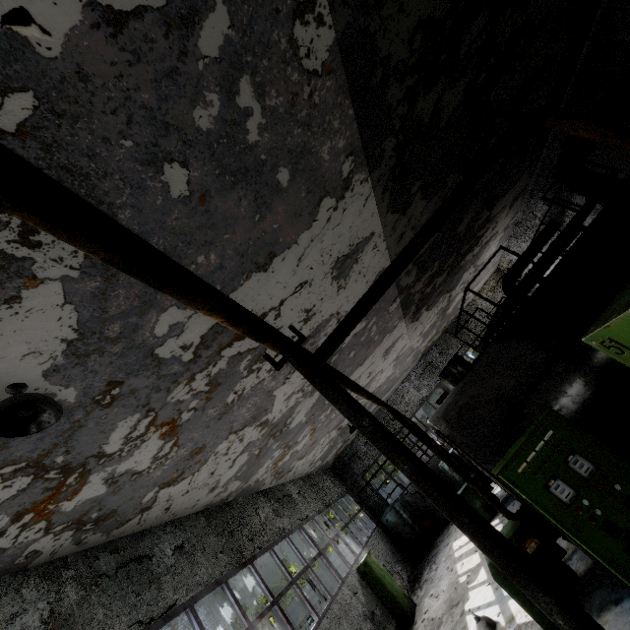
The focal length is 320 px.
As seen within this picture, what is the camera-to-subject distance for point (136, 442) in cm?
545

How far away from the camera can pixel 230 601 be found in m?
7.71

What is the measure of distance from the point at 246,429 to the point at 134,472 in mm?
2885

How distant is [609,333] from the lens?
2793 mm

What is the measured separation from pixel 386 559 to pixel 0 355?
18.4 m

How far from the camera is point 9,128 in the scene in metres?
2.33

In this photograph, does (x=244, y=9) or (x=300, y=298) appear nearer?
(x=244, y=9)

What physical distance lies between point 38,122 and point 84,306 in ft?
5.88

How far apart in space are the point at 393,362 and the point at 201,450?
1120 cm

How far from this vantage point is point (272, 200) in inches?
176

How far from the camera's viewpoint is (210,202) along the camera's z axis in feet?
12.5

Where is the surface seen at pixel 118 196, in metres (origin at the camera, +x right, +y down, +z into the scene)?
(-1.93, -1.16, 3.09)

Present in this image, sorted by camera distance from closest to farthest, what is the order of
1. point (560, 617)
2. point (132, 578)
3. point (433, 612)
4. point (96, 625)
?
point (560, 617) < point (96, 625) < point (132, 578) < point (433, 612)

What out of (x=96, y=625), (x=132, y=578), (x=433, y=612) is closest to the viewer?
(x=96, y=625)

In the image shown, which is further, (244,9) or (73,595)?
(73,595)

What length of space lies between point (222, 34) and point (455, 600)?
14.6 m

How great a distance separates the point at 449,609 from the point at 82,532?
1082cm

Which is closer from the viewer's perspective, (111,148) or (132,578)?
(111,148)

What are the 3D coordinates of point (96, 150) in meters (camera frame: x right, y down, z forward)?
(-1.91, -1.45, 2.76)

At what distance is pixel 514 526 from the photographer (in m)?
6.33

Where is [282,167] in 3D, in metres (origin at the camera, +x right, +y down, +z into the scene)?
(-0.45, -1.99, 4.26)

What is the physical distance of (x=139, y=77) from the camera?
2.68 m

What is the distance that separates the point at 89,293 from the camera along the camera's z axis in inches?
135
